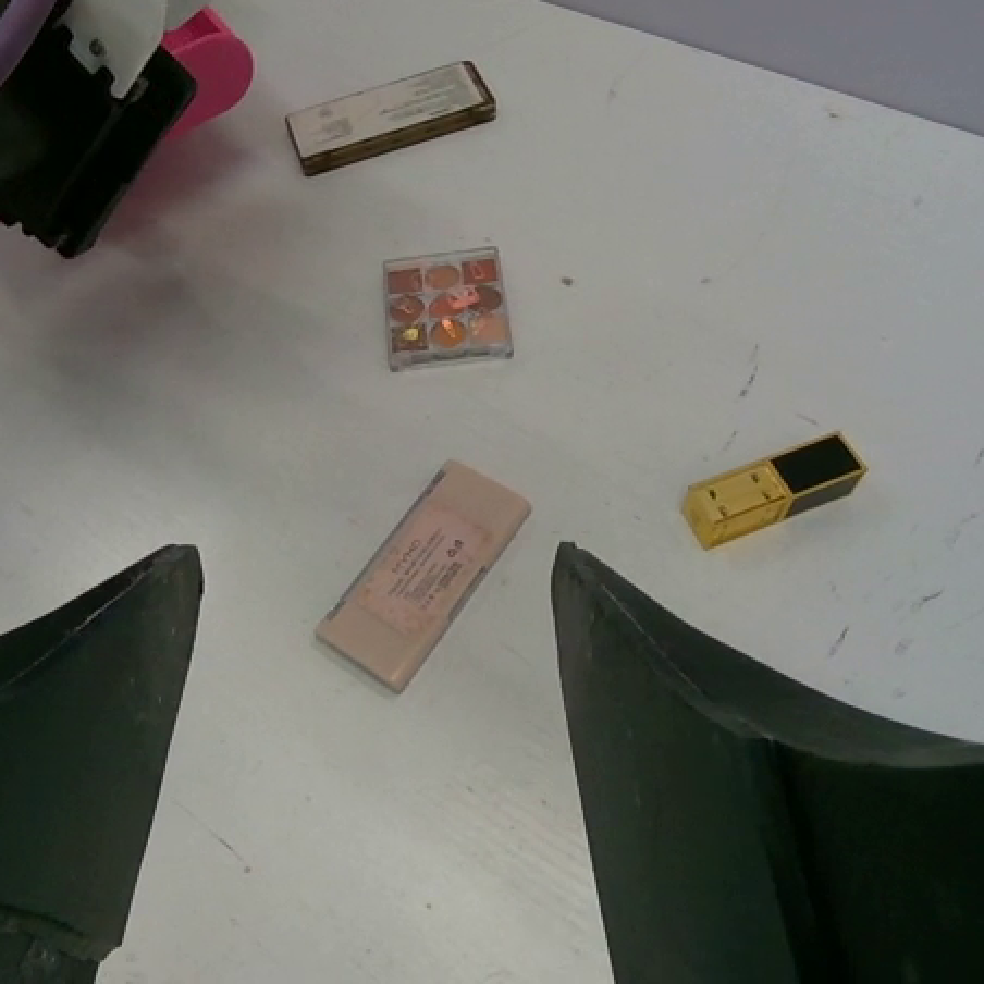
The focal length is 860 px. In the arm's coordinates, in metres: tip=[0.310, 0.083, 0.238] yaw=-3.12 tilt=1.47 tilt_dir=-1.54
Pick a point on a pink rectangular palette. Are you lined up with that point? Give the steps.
Pink rectangular palette: pixel (427, 573)
Where the gripper would land if lowered straight down: (453, 826)
Gap right in the picture: about -0.008 m
Gap up in the picture: about 0.103 m
Picture right, in the arm's axes = (cos(yaw), sin(yaw)) = (cos(-3.12), sin(-3.12)) = (-1.000, -0.022)
Picture up, in the arm's axes = (-sin(yaw), cos(yaw)) = (0.022, -1.000)
Move = gap right * picture right + gap up * picture up = -0.008 * (-1.000, -0.022) + 0.103 * (0.022, -1.000) = (0.010, -0.103) m
Goal = tip + move = (0.310, 0.083) + (0.010, -0.103) = (0.320, -0.020) m
Distance to move = sqrt(0.010^2 + (-0.103)^2) = 0.103 m
Lined up (within 0.02 m)? 0.103 >= 0.02, so no
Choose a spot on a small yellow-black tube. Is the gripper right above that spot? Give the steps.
Small yellow-black tube: pixel (773, 488)
Where the gripper would land if lowered straight down: (453, 826)
Gap right in the picture: about 0.143 m
Gap up in the picture: about 0.129 m
Picture right, in the arm's axes = (cos(yaw), sin(yaw)) = (cos(-3.12), sin(-3.12)) = (-1.000, -0.022)
Picture up, in the arm's axes = (-sin(yaw), cos(yaw)) = (0.022, -1.000)
Move = gap right * picture right + gap up * picture up = 0.143 * (-1.000, -0.022) + 0.129 * (0.022, -1.000) = (-0.140, -0.132) m
Goal = tip + move = (0.310, 0.083) + (-0.140, -0.132) = (0.170, -0.049) m
Distance to move = sqrt((-0.140)^2 + (-0.132)^2) = 0.192 m
Lined up (within 0.02 m)? 0.192 >= 0.02, so no
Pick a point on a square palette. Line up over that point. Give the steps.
Square palette: pixel (449, 310)
Where the gripper would land if lowered straight down: (453, 826)
Gap right in the picture: about 0.005 m
Gap up in the picture: about 0.259 m
Picture right, in the arm's axes = (cos(yaw), sin(yaw)) = (cos(-3.12), sin(-3.12)) = (-1.000, -0.022)
Picture up, in the arm's axes = (-sin(yaw), cos(yaw)) = (0.022, -1.000)
Move = gap right * picture right + gap up * picture up = 0.005 * (-1.000, -0.022) + 0.259 * (0.022, -1.000) = (0.001, -0.259) m
Goal = tip + move = (0.310, 0.083) + (0.001, -0.259) = (0.311, -0.176) m
Distance to move = sqrt(0.001^2 + (-0.259)^2) = 0.259 m
Already lined up (within 0.02 m)? 0.259 >= 0.02, so no
